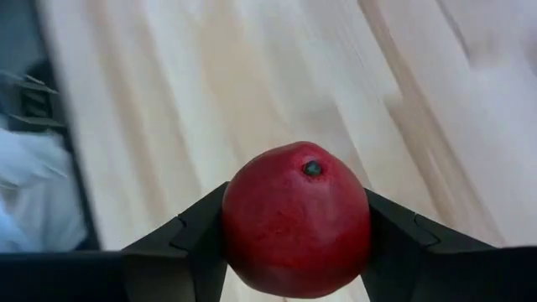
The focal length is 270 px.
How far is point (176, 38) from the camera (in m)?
0.256
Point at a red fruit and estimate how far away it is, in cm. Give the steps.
Position in the image: (295, 208)
Opposite edges: (222, 219), (369, 219)
Apparent size = 369 - 222 = 147 px
True size ~ 4.0 cm
Depth = focal length * true size / apparent size = 270 * 4.0 / 147 = 7.3 cm
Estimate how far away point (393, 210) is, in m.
0.078
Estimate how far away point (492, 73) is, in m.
0.165
